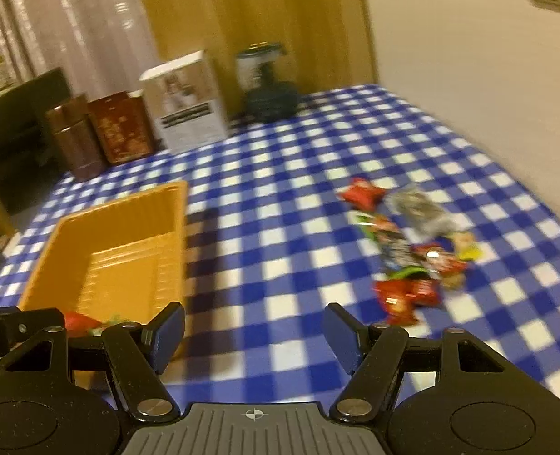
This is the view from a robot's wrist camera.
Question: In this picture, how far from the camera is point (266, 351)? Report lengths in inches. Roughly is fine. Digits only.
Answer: 11

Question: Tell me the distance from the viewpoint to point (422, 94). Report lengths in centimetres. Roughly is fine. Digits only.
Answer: 60

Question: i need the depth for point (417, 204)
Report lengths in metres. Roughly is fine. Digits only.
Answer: 0.37

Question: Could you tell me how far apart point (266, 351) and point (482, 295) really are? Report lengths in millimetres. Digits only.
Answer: 209

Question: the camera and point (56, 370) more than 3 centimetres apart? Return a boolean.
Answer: true

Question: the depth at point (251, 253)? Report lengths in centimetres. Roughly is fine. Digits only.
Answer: 40

